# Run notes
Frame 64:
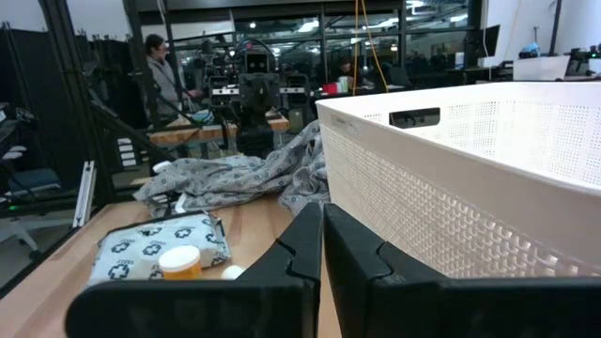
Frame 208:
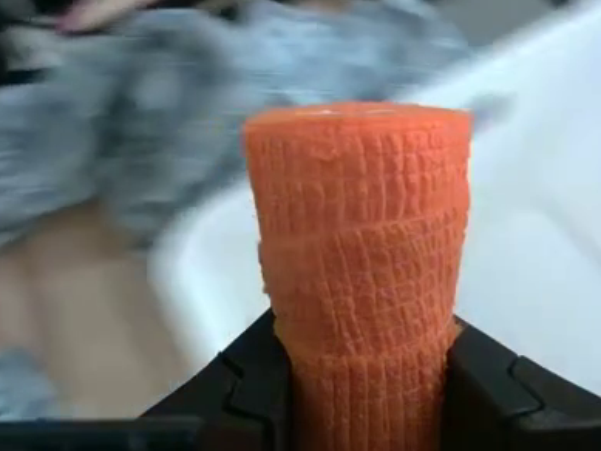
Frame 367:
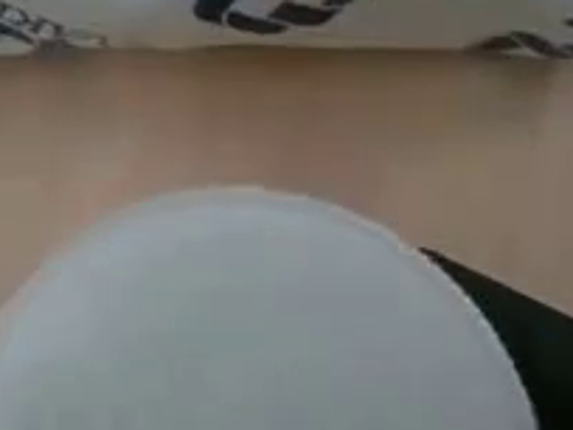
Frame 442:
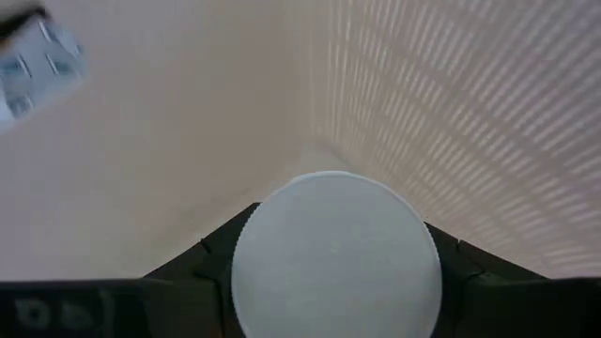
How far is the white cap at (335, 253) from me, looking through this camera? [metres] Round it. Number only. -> 0.07
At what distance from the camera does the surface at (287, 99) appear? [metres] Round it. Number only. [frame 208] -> 0.35
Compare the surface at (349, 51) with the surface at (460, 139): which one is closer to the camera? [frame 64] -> surface at (460, 139)
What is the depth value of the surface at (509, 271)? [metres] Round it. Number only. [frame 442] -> 0.06
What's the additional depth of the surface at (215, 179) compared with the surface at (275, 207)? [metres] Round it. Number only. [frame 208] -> 0.28
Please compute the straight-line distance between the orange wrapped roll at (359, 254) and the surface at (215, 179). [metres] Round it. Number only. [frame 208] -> 0.29
